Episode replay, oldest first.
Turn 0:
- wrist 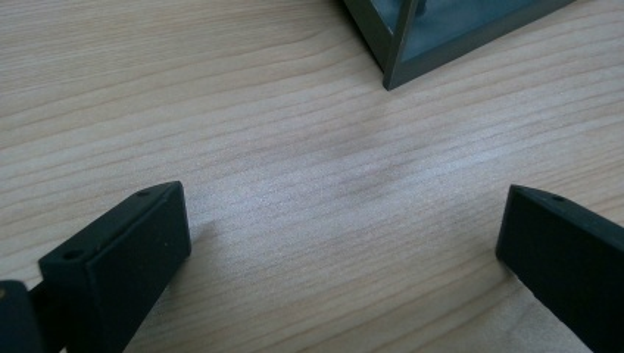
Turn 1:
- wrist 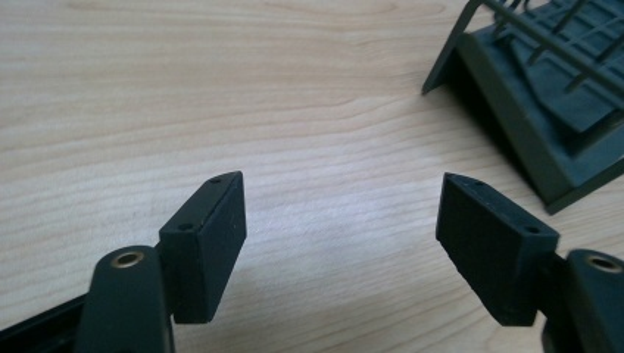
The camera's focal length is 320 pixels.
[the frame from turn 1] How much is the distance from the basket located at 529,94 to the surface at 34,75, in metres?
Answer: 0.243 metres
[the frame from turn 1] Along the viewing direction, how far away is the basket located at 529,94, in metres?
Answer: 0.152 metres
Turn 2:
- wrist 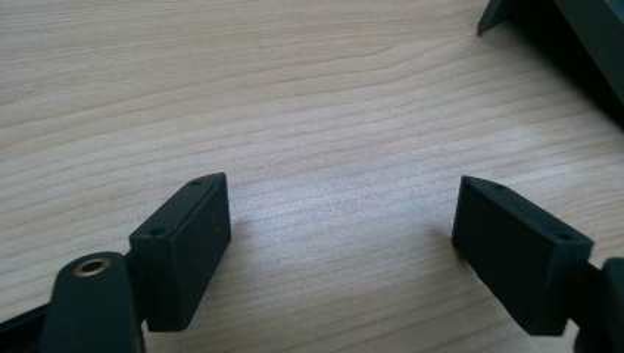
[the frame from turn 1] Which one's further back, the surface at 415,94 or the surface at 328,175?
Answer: The surface at 415,94
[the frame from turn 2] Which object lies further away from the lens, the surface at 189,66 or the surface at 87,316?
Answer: The surface at 189,66
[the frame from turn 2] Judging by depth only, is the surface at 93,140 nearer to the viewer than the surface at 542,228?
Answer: Nope
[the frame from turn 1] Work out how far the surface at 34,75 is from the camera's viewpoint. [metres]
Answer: 0.158 metres
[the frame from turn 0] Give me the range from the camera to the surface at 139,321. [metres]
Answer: 0.067 metres
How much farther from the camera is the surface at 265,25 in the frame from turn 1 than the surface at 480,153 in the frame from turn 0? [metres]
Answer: 0.088 metres
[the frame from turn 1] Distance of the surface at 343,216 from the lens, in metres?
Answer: 0.145 metres
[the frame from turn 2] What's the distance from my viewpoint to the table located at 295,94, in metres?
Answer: 0.138 metres
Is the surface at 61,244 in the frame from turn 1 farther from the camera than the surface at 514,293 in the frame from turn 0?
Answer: Yep
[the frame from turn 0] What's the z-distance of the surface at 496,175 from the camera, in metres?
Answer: 0.113 metres
